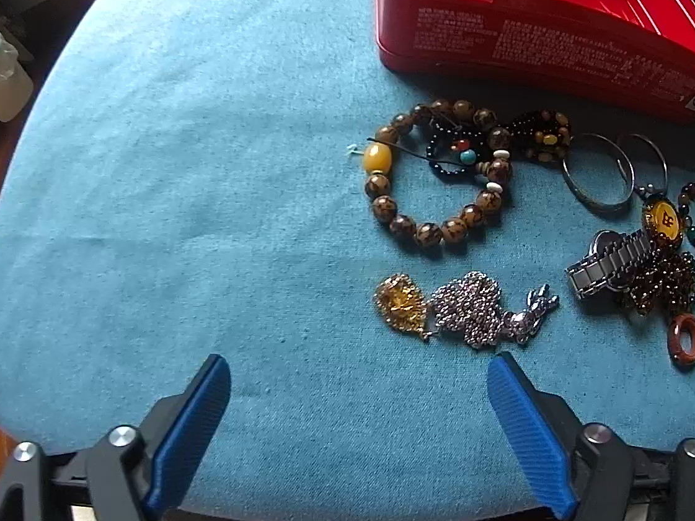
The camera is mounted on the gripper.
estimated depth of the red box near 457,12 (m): 0.151
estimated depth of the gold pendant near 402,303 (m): 0.155
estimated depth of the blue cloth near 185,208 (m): 0.173
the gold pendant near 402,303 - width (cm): 1.9
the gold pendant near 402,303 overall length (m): 0.031
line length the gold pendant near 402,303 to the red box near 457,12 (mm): 139
